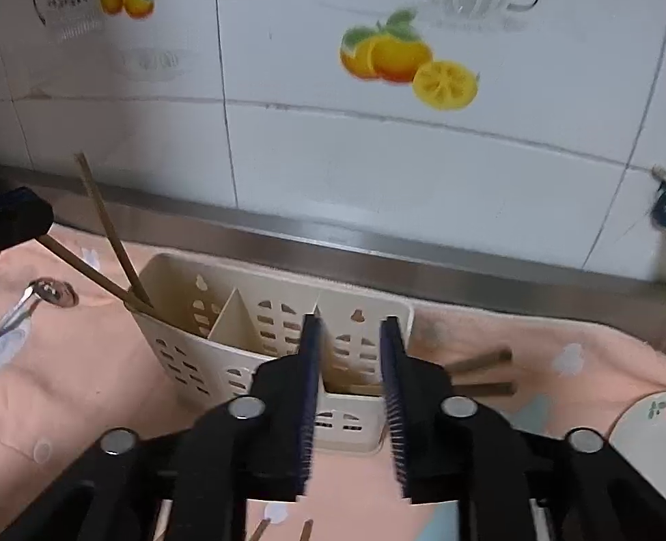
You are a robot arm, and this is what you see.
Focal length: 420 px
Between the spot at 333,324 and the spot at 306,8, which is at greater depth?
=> spot at 333,324
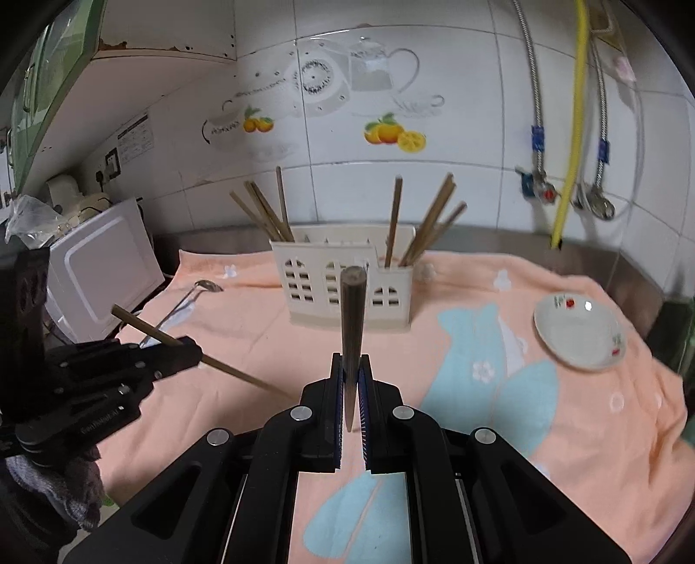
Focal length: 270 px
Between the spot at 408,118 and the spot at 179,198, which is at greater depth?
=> spot at 179,198
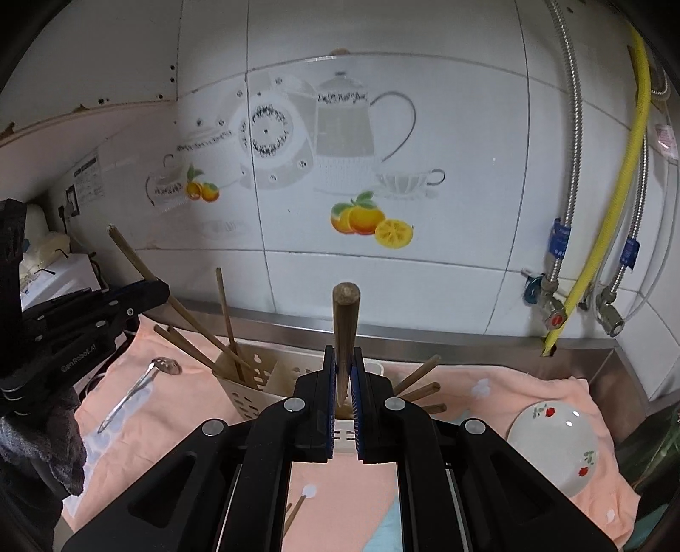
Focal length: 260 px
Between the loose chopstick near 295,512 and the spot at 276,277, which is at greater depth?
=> spot at 276,277
